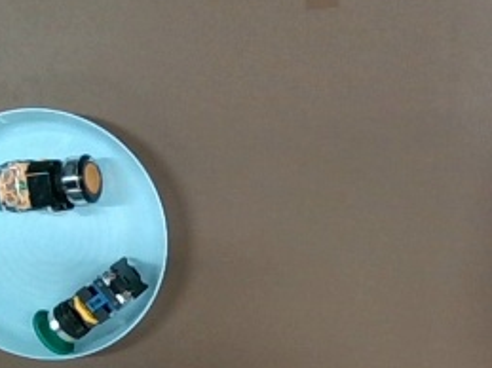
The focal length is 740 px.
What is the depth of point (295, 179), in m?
0.538
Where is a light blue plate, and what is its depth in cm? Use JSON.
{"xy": [0, 266], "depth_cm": 55.8}
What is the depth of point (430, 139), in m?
0.529
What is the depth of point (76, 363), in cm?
56.8
